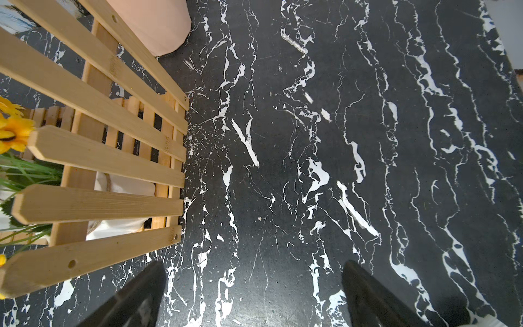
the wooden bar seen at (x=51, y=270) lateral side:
Left.
